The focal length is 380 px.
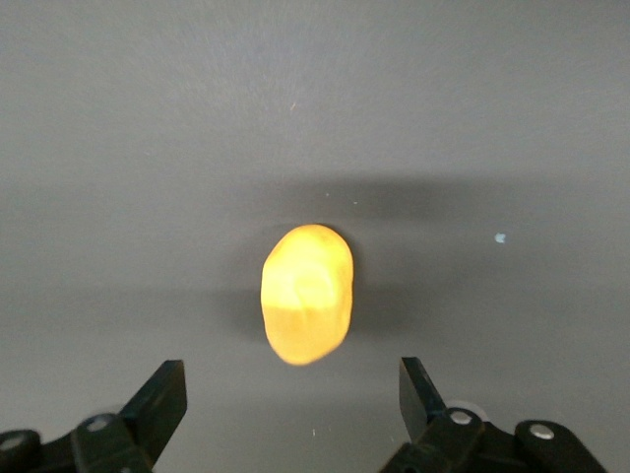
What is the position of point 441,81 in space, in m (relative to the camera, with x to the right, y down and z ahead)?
(0.077, -0.100, 0.238)

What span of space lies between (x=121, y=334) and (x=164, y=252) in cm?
8.0

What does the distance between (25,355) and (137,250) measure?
0.449 feet

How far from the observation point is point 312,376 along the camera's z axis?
0.304 m

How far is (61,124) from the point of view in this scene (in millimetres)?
250

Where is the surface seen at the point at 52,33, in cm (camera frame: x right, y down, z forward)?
(-16.4, -12.8, 23.4)

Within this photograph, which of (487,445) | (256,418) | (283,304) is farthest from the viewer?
(256,418)

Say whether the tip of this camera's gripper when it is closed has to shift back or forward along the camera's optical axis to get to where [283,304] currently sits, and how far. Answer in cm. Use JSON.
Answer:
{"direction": "forward", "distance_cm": 5.9}

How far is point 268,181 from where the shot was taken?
10.19 inches

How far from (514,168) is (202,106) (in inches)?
8.23

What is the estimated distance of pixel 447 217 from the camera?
26.3cm

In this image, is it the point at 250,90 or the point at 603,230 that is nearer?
the point at 250,90

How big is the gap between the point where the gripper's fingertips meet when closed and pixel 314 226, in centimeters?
11.9

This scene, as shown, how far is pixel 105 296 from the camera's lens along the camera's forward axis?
0.286 meters

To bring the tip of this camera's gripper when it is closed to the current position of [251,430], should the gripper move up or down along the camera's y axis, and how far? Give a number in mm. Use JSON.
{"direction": "down", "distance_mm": 98}

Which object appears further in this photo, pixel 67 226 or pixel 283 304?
pixel 67 226

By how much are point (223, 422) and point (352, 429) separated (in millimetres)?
108

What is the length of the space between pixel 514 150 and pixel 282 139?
153 millimetres

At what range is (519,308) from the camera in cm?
28.2

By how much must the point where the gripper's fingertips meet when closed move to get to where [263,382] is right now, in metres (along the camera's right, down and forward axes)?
(-0.034, 0.052, 0.142)

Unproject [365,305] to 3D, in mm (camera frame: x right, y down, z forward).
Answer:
(35, 49, 285)

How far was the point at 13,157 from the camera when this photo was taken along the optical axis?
0.257m

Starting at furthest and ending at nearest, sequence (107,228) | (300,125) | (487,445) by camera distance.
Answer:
1. (107,228)
2. (300,125)
3. (487,445)

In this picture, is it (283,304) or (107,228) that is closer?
(283,304)

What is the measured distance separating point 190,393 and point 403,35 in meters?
0.306

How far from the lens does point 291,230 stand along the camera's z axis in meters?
0.268

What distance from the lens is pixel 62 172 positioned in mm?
260
